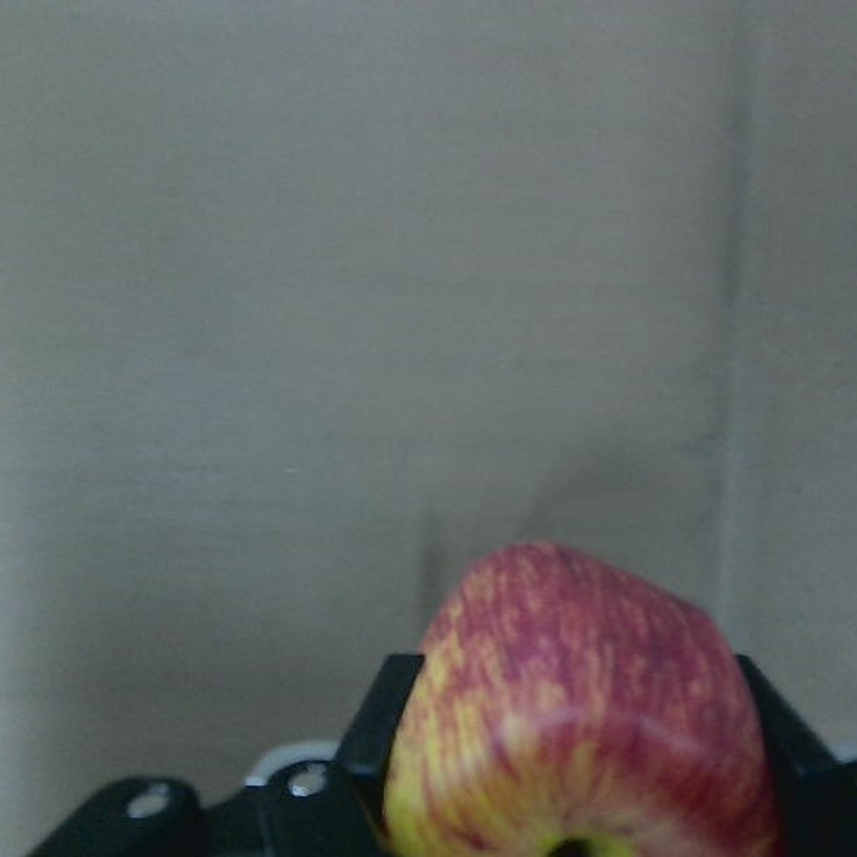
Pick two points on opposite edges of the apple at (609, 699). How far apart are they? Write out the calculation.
Physical size ≈ 5.4 cm
Opposite edges: (409, 699), (752, 699)
Apparent size = 752 - 409 = 343 px
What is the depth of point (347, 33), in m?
0.197
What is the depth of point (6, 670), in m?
0.202
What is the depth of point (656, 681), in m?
0.123
